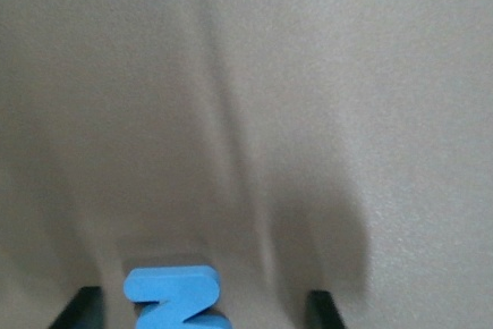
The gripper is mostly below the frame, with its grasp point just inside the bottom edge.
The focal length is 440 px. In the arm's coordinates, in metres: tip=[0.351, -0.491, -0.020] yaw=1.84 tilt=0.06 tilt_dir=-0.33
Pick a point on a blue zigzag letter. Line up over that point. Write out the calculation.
Blue zigzag letter: pixel (179, 321)
Where the gripper would land: (206, 319)
Offset right in the picture ≈ -0.007 m
Offset up in the picture ≈ 0.010 m
Picture right, in the arm's axes = (cos(yaw), sin(yaw)) = (cos(1.84), sin(1.84)) = (-0.266, 0.964)
Picture up, in the arm's axes = (-sin(yaw), cos(yaw)) = (-0.964, -0.266)
Move = offset right × picture right + offset up × picture up = -0.007 × (-0.266, 0.964) + 0.010 × (-0.964, -0.266) = (-0.008, -0.009) m
Goal = tip + move = (0.351, -0.491) + (-0.008, -0.009) = (0.343, -0.500) m
Distance to move = √((-0.008)² + (-0.009)²) = 0.012 m
Lined up to begin with (within 0.02 m)? 0.012 < 0.02, so yes
